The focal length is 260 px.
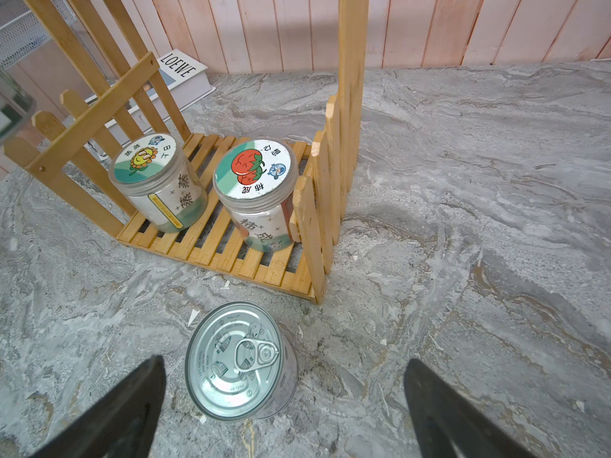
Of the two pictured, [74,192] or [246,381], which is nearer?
[246,381]

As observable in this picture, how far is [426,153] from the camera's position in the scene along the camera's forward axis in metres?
0.37

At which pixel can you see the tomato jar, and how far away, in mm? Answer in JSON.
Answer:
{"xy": [252, 169], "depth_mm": 246}

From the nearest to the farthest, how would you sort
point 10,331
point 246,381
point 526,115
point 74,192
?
point 246,381, point 74,192, point 10,331, point 526,115

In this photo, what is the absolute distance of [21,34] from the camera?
1.488 ft

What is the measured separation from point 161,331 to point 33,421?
15.0 centimetres

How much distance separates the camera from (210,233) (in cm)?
32.0

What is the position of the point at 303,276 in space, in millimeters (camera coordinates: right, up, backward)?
(-4, -47, -276)

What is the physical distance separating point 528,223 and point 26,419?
0.58 meters

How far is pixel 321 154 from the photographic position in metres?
0.16

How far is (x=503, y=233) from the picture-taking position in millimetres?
300

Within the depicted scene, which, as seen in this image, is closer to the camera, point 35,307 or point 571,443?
point 571,443

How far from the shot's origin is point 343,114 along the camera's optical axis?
209 mm

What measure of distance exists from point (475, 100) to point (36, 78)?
909mm

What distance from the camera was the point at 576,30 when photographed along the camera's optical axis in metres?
0.41

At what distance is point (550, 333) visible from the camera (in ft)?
0.81

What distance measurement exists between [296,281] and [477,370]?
17.4 cm

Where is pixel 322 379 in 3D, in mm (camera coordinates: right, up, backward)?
(15, -132, -245)
